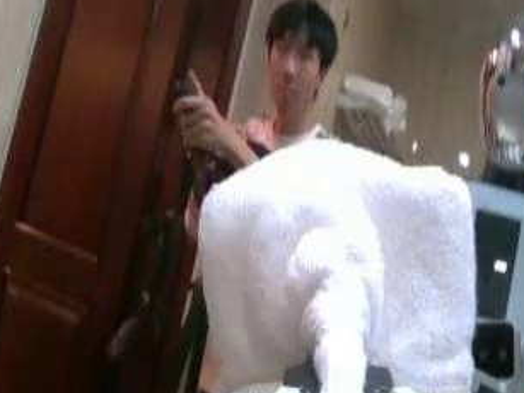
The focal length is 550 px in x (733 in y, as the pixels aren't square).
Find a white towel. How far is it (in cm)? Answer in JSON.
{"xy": [338, 246], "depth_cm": 19.0}
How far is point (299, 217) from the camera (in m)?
0.198
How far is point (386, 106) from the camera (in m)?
1.892
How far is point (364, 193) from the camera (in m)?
0.209
